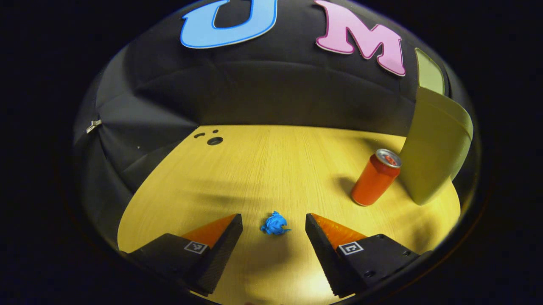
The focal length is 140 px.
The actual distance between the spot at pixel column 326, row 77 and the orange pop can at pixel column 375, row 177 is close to 13.2 in.
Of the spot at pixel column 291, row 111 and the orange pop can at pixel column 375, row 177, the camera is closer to the orange pop can at pixel column 375, row 177.
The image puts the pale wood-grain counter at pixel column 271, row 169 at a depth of 11.8 in.
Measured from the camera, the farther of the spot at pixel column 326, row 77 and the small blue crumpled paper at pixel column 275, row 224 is the spot at pixel column 326, row 77.
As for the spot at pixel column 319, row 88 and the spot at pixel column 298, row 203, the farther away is the spot at pixel column 319, row 88.
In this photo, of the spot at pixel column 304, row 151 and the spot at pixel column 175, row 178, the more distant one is the spot at pixel column 304, row 151.
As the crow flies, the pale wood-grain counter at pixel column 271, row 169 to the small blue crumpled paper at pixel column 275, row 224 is 5.6 in.
